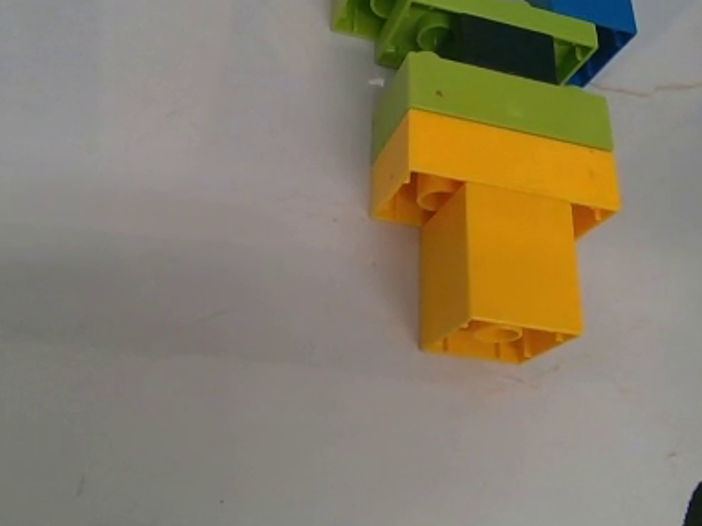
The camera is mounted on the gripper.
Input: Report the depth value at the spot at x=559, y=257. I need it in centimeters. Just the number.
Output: 18.9
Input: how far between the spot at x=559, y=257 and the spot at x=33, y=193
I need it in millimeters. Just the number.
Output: 138
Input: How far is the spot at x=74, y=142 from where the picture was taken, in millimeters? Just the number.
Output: 193
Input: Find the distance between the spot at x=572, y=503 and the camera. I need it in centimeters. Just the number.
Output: 19.9
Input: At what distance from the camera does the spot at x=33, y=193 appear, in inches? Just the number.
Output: 7.3
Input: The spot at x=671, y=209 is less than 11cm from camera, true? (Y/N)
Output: N
